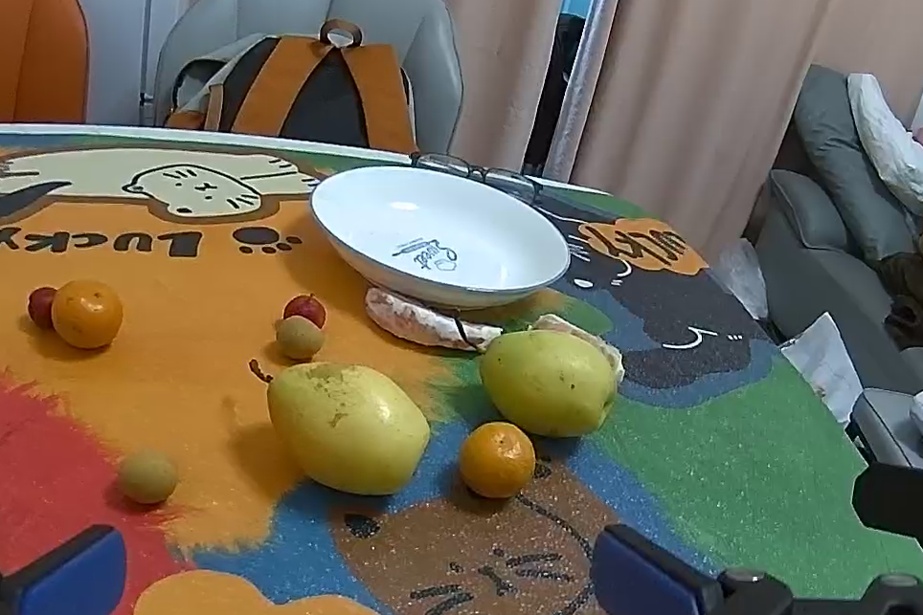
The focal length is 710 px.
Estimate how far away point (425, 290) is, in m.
0.474
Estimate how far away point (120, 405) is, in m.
0.376
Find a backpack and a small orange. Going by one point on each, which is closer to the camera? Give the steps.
Backpack: at (302, 88), depth ≈ 95.3 cm
Small orange: at (499, 450), depth ≈ 35.3 cm
Comparison: 35.3 < 95.3
Closer to the camera: small orange
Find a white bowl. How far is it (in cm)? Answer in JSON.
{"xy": [440, 239], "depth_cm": 59.0}
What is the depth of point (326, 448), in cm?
32.4
